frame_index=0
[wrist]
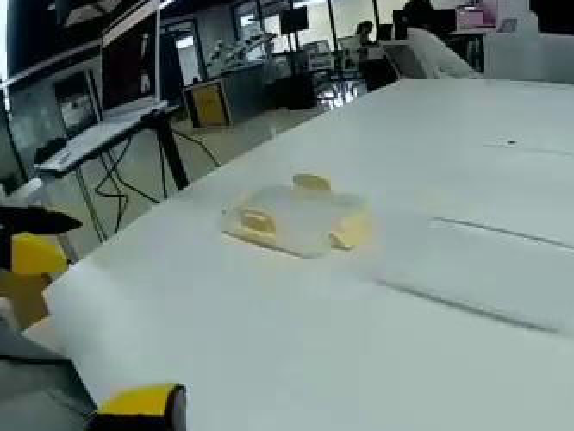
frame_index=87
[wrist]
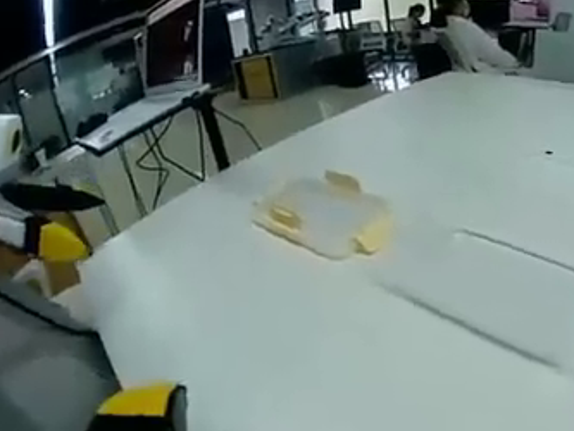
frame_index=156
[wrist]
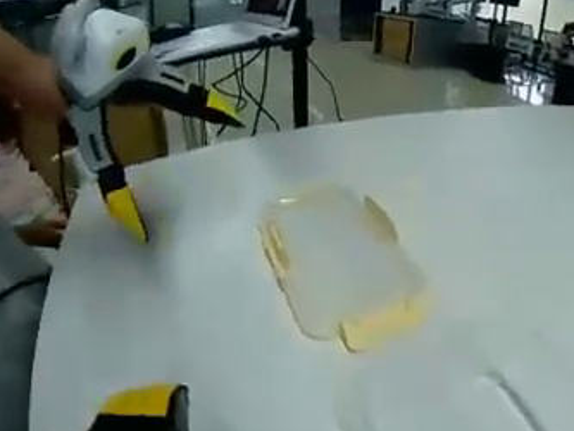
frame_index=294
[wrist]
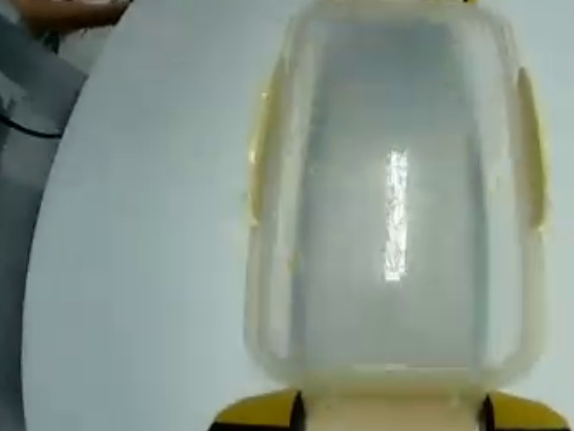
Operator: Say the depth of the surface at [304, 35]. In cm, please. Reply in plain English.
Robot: The surface at [304, 35] sits about 26.7 centimeters away.
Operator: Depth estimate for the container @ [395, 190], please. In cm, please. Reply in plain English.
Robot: I'd estimate 19.7 centimeters.
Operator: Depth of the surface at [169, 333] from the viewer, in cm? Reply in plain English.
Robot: Somewhere near 21.7 centimeters.
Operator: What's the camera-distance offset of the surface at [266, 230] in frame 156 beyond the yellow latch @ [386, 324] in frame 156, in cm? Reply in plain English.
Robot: Depth difference is 11.2 centimeters.
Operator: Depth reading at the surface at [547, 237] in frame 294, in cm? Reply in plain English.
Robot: 18.5 centimeters, roughly.
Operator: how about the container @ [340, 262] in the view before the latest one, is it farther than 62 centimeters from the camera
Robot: No.
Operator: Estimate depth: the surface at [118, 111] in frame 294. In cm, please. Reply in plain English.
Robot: Roughly 28.9 centimeters.
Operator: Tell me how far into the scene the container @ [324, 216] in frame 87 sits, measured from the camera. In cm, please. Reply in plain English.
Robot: Maybe 42.1 centimeters.
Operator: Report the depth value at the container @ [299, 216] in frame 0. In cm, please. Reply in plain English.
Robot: About 42.2 centimeters from the camera.
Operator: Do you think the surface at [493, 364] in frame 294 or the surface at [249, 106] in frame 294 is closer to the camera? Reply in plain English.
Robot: The surface at [493, 364] in frame 294 is in front.
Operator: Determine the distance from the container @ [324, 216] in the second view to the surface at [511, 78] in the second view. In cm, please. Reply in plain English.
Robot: It's about 87.7 centimeters.
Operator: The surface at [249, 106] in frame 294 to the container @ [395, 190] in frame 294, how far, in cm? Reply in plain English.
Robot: Somewhere around 12.8 centimeters.
